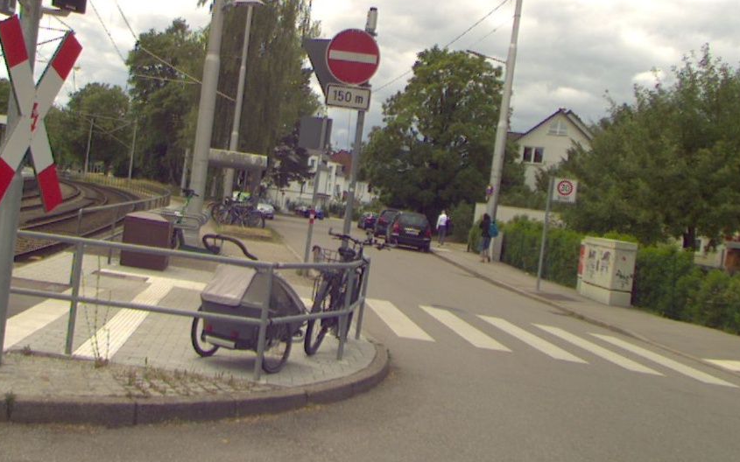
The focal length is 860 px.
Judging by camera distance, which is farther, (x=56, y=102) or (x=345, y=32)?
(x=345, y=32)

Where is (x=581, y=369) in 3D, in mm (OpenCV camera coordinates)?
(2519, 1618, 11077)

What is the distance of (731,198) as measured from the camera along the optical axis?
27.4m

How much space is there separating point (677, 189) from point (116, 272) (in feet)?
65.9

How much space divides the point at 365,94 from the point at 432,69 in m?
52.2

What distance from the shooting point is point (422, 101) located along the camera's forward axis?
60.2 m

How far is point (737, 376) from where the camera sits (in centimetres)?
1338

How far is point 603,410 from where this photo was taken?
8515mm

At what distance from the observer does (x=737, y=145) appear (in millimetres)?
28783

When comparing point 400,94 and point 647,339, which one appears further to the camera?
point 400,94

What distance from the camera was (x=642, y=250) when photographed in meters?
23.5

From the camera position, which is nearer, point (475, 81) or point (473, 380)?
point (473, 380)

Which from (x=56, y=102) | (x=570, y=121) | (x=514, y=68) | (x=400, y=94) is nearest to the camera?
(x=56, y=102)

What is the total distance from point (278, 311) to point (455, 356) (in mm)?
3613

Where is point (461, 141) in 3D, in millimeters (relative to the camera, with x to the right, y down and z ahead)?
(6437, -6266, 63425)

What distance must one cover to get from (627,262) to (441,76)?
4069 centimetres

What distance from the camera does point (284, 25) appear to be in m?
44.0

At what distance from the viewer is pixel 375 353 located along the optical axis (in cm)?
896

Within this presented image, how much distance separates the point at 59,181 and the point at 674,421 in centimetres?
616

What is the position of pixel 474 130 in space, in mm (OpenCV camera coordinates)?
(6755, -6450, 58567)

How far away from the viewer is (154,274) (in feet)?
44.6

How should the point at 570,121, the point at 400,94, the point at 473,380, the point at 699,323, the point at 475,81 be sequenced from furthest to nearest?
1. the point at 570,121
2. the point at 400,94
3. the point at 475,81
4. the point at 699,323
5. the point at 473,380

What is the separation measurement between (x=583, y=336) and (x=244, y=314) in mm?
9757
